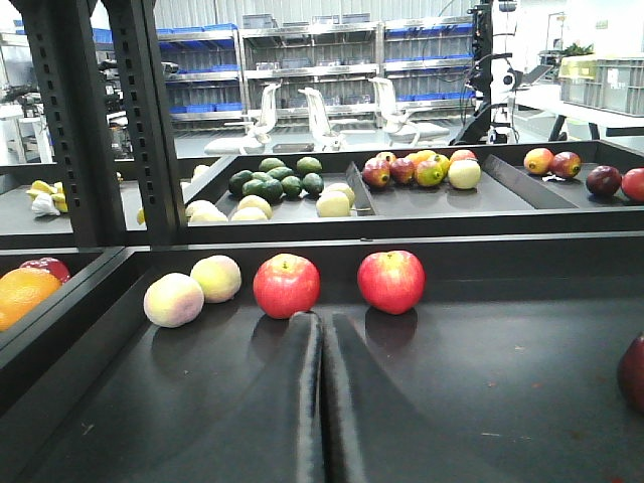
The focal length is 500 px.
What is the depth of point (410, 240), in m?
0.818
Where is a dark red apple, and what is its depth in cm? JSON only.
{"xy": [392, 277], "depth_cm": 69.8}
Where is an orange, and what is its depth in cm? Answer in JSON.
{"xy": [25, 286], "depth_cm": 71.6}
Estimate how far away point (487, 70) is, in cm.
220.8
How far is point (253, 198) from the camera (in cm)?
109.4
